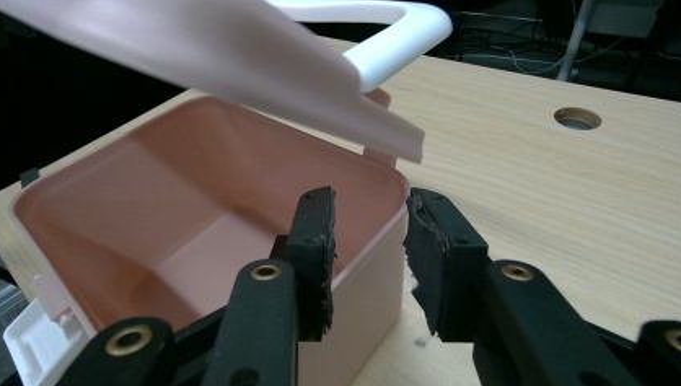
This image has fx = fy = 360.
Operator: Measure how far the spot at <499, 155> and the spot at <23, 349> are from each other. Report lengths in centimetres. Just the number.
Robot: 41.0
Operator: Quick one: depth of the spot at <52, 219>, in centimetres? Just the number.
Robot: 24.1
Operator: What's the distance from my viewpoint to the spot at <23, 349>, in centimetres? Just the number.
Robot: 16.9
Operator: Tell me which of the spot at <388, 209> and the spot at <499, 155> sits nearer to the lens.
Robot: spot at <388, 209>
